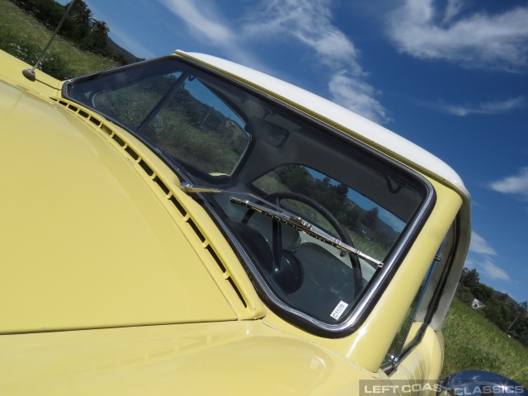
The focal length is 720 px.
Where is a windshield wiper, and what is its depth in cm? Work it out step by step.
Position in the image: (285, 220)
Edges: (185, 182), (383, 263)
Size in the image = sqrt((383 - 185)**2 + (263 - 182)**2) = 214 px
True size ~ 50.6 cm
Depth = focal length * true size / size in the image = 720 * 50.6 / 214 = 170.2 cm
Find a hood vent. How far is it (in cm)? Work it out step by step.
Position in the image: (163, 190)
Edges: (54, 97), (246, 307)
Size in the image = sqrt((246 - 54)**2 + (307 - 97)**2) = 285 px
True size ~ 69.2 cm
Depth = focal length * true size / size in the image = 720 * 69.2 / 285 = 174.8 cm
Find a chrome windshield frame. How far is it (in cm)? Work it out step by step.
Position in the image: (240, 250)
Edges: (115, 68), (385, 286)
Size in the image = sqrt((385 - 115)**2 + (286 - 68)**2) = 347 px
True size ~ 78.4 cm
Depth = focal length * true size / size in the image = 720 * 78.4 / 347 = 162.7 cm
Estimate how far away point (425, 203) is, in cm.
175.6
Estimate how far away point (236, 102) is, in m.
2.086
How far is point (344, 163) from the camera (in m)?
1.923
